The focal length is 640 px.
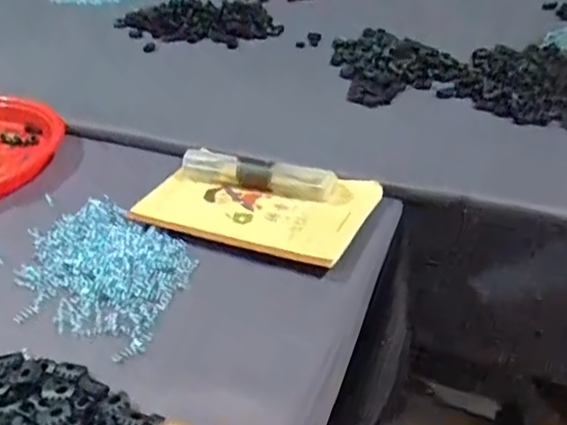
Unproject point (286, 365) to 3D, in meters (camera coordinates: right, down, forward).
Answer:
(0.002, 0.125, 0.524)

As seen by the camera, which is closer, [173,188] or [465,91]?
[173,188]

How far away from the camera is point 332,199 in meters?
0.620

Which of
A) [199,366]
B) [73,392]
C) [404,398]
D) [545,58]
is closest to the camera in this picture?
[73,392]

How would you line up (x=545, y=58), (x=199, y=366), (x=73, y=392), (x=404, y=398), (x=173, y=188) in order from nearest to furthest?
1. (x=73, y=392)
2. (x=199, y=366)
3. (x=173, y=188)
4. (x=404, y=398)
5. (x=545, y=58)

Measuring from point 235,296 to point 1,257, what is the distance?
8.86 inches

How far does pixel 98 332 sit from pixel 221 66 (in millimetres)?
711

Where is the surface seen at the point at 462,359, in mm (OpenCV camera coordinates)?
(214, 176, 774)

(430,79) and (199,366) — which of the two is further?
(430,79)

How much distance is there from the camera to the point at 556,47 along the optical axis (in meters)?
0.931

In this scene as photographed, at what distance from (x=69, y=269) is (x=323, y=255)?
22.0 centimetres

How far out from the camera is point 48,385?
428mm

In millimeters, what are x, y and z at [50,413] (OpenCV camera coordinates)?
(-149, 129, 405)

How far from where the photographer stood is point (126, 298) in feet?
1.700

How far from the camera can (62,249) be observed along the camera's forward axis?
0.575 m

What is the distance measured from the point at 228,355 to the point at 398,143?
57.4cm

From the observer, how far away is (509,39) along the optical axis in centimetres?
141.5

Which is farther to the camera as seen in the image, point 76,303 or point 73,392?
point 76,303

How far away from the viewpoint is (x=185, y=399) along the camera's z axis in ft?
1.624

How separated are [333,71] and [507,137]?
0.270m

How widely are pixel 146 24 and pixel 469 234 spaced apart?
732 millimetres

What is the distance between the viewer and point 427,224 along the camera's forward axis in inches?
26.40

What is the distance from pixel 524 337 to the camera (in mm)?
718
